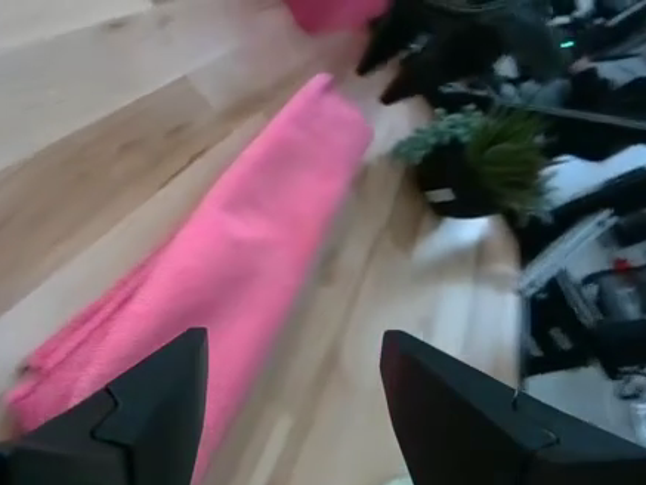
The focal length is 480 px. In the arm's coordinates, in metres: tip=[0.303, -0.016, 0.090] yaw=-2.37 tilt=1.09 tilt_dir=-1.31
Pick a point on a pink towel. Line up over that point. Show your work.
Pink towel: pixel (219, 281)
Spot straight below the gripper: (94, 431)
Offset right in the picture ≈ 0.044 m
Offset up in the picture ≈ 0.074 m
Picture right, in the arm's axes = (cos(yaw), sin(yaw)) = (cos(-2.37), sin(-2.37)) = (-0.717, -0.697)
Picture up, in the arm's axes = (-sin(yaw), cos(yaw)) = (0.697, -0.717)
Move = offset right × picture right + offset up × picture up = 0.044 × (-0.717, -0.697) + 0.074 × (0.697, -0.717) = (0.020, -0.084) m
Goal = tip + move = (0.303, -0.016) + (0.020, -0.084) = (0.323, -0.100) m
Length of the move = √(0.020² + (-0.084)²) = 0.086 m
Already lined up (within 0.02 m)? 0.086 ≥ 0.02, so no
